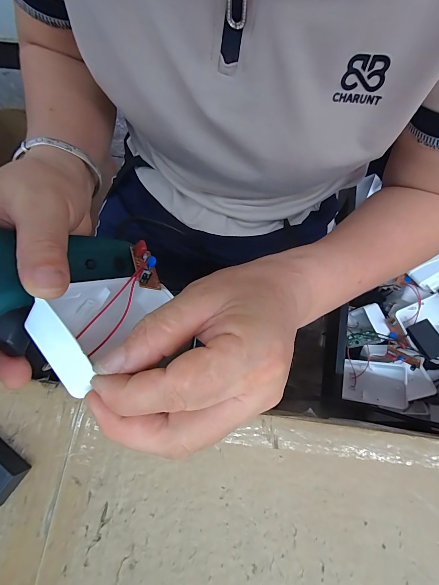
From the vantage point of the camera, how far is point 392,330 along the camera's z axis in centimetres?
39.4

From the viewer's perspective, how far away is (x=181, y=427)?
0.116 meters

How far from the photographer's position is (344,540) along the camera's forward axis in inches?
7.45

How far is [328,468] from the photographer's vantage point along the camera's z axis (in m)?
0.199

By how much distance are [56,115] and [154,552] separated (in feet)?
1.047

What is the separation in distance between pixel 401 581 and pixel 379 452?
74mm

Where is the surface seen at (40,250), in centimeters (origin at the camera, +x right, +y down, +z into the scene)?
(-8.4, -2.1, 14.0)

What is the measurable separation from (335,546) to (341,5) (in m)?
0.315

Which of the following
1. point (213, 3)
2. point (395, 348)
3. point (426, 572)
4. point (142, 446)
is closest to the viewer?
point (142, 446)

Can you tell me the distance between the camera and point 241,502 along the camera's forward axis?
0.197 meters

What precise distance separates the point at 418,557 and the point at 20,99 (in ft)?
6.300

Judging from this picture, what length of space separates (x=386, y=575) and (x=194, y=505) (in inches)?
5.15

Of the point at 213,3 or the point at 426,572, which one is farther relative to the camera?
the point at 426,572

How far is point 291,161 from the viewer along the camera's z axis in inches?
8.47

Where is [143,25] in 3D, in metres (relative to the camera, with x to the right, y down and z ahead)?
(-0.046, -0.162, 0.172)

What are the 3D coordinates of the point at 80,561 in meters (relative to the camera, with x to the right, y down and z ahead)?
(-0.089, 0.173, 0.194)

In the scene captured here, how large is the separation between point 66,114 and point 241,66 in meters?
0.141

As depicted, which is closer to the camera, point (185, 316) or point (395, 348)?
point (185, 316)

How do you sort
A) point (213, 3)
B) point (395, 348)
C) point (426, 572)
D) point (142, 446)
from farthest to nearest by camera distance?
point (395, 348) → point (426, 572) → point (213, 3) → point (142, 446)

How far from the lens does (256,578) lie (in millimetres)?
187

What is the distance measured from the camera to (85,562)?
193 mm

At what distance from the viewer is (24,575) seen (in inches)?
7.60
